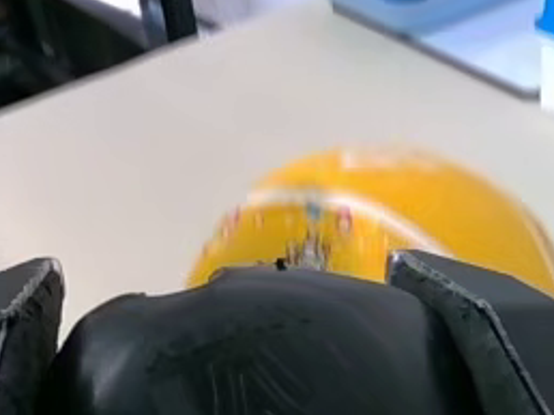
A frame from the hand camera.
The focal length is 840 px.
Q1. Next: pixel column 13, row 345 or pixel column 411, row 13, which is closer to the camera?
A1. Pixel column 13, row 345.

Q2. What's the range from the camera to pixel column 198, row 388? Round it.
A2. Approximately 7cm.

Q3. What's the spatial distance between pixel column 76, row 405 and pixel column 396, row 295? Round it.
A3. I'd say 3cm.

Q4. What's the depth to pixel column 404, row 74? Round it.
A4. Its depth is about 77cm.

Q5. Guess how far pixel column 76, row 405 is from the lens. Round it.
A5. 7cm from the camera.

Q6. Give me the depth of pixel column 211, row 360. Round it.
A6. That's 7cm.

